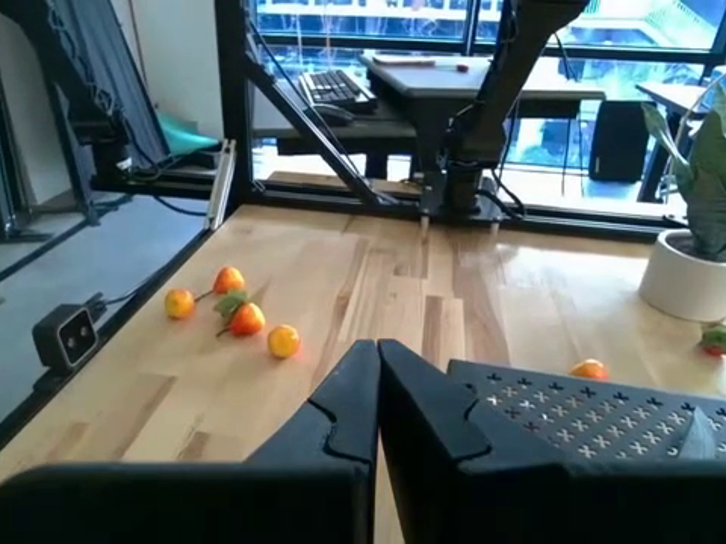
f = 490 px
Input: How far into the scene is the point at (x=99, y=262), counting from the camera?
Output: around 219.9 cm
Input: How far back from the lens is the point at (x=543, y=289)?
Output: around 62.4 cm
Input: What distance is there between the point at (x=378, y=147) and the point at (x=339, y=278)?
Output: around 51.2 cm
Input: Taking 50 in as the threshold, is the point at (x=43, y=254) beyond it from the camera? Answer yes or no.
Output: yes
